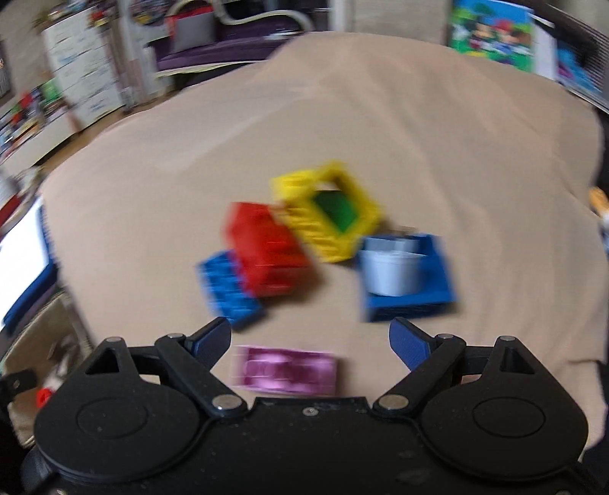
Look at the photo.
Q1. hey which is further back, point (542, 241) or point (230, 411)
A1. point (542, 241)

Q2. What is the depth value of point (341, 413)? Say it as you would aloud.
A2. five centimetres

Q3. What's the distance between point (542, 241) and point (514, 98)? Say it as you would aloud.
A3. thirty-six centimetres

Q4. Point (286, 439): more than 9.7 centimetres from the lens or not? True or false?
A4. false

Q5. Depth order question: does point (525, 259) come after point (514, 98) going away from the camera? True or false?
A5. false

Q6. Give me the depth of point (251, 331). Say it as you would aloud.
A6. twenty-one centimetres

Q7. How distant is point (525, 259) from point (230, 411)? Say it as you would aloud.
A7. thirty centimetres

